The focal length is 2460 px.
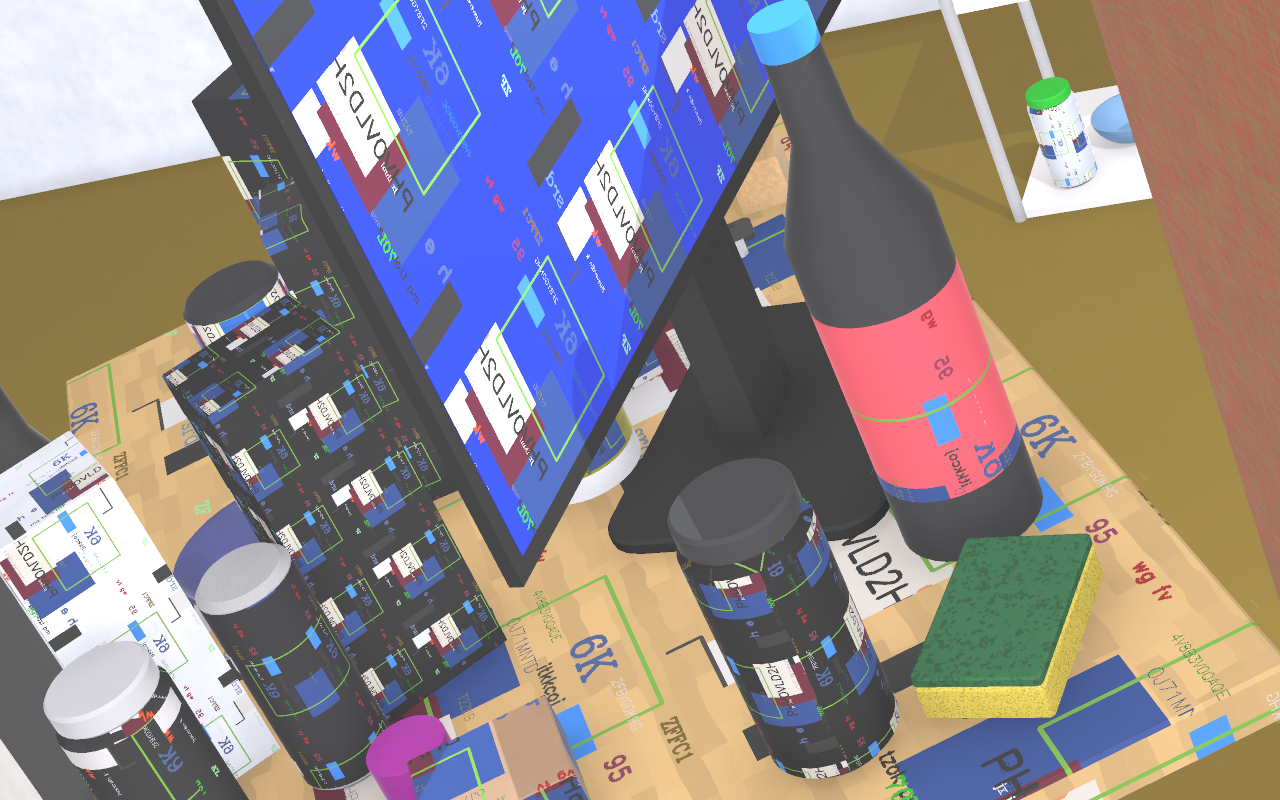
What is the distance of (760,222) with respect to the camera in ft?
5.30

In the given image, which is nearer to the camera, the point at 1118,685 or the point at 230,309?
the point at 1118,685

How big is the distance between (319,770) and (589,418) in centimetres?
24.7

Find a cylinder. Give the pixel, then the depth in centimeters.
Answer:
[401, 750], 126.2 centimeters

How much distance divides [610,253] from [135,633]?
0.32 meters

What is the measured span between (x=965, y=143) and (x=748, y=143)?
7.057 ft

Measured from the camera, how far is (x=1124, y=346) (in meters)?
2.94

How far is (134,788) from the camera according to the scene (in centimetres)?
122.8

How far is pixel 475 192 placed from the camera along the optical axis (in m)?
1.13

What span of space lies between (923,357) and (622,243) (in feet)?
0.55

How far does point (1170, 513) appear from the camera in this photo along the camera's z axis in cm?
266.0

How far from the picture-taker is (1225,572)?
2551 mm

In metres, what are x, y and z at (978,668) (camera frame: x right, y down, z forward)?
(0.157, 0.124, 1.138)

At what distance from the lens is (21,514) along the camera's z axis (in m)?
1.25

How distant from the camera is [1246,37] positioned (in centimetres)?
158.9

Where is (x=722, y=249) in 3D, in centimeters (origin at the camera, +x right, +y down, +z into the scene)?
(4.6, -8.3, 136.3)

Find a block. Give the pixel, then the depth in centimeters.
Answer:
[766,178], 161.4 centimeters

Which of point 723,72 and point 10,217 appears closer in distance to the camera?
point 723,72

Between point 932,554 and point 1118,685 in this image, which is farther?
point 932,554
